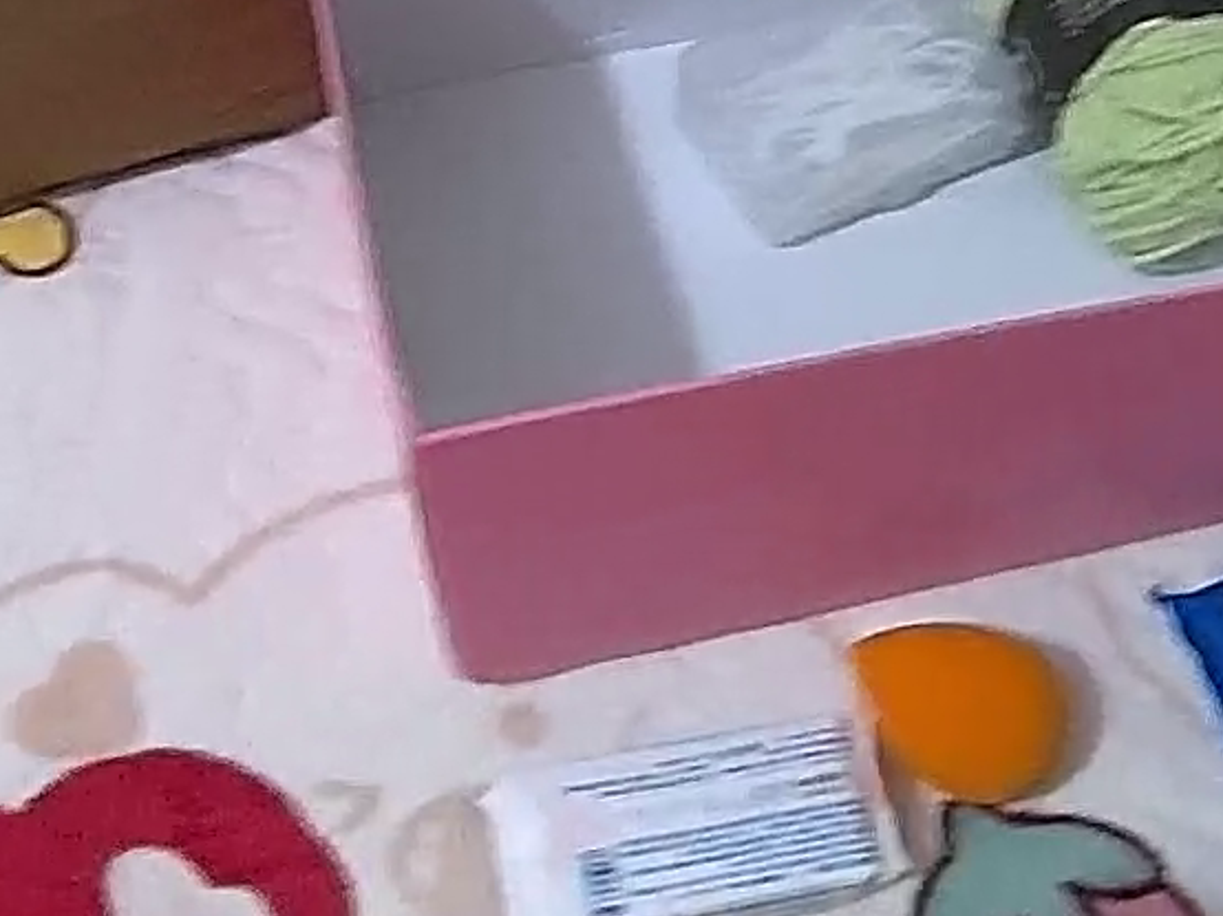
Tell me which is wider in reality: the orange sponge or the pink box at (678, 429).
The pink box.
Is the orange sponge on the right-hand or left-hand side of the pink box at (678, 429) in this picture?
Right.
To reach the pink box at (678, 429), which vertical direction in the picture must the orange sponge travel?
Up.
